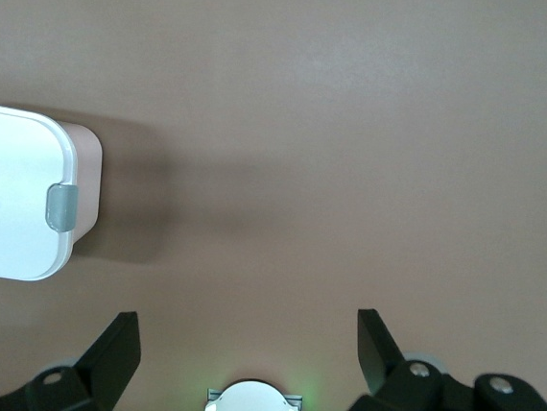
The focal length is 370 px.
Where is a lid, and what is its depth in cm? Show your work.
Position in the image: (20, 158)
Endpoints: (20, 110), (20, 278)
Span in the image = 278 - 110 = 168 px
Physical span ≈ 23.7 cm
Depth = focal length * physical span / span in the image = 370 * 23.7 / 168 = 52.2 cm
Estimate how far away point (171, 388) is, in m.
0.734
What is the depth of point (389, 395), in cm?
9.3
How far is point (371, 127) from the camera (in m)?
0.617
